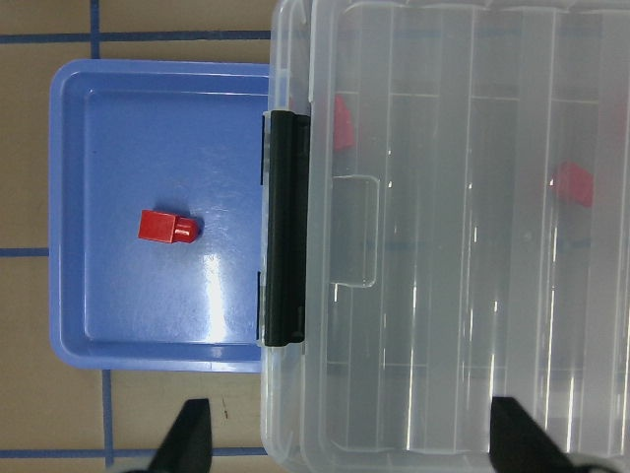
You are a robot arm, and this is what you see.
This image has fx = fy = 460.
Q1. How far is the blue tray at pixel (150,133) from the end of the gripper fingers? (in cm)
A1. 44.1

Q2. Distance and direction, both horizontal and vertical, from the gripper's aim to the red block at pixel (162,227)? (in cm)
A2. left by 17.7; up by 3.5

